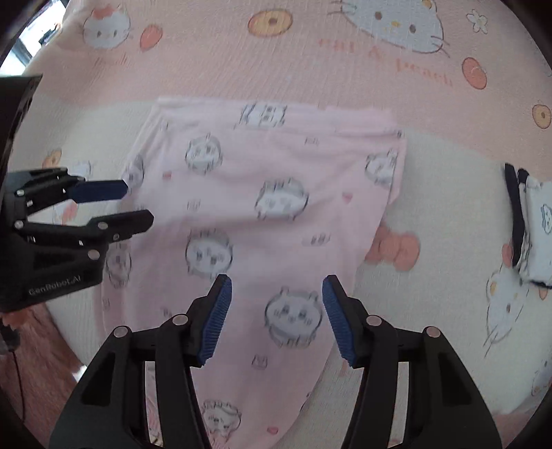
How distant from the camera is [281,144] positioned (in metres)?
0.200

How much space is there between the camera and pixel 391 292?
0.174m

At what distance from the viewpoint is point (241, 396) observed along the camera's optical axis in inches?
6.03

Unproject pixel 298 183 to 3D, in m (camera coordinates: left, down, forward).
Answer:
(-0.020, -0.042, 0.187)

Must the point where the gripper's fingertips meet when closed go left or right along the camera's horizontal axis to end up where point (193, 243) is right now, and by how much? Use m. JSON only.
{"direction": "left", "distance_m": 0.079}

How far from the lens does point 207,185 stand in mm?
197

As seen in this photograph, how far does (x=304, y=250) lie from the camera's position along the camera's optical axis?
0.582 feet

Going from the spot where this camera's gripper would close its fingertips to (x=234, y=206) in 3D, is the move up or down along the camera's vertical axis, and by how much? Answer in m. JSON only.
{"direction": "up", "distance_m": 0.058}

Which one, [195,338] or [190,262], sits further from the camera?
[190,262]

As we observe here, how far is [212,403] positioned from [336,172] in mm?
258

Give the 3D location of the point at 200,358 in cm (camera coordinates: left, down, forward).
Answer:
(2.9, 5.0, 6.8)

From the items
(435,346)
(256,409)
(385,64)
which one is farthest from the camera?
(385,64)

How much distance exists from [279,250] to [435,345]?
0.456 feet

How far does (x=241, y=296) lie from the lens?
17.4cm

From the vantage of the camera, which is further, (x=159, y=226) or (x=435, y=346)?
(x=159, y=226)

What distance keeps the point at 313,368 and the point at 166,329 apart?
0.137 metres

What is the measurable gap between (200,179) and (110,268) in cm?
14.6

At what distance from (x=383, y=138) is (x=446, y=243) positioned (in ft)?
0.441

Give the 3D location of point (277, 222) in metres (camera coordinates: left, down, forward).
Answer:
(-0.002, -0.007, 0.182)

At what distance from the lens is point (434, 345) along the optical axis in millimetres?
61

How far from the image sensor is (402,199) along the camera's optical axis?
0.641ft

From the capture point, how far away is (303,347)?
6.32 inches

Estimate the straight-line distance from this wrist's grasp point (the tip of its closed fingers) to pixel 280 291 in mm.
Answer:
45

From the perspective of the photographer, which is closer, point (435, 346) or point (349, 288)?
point (435, 346)

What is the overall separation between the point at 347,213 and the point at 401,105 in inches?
7.88

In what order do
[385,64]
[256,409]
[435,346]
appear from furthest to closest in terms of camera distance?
[385,64] → [256,409] → [435,346]

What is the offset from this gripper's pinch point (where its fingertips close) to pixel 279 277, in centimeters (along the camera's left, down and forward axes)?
(-0.2, 0.3, 4.5)
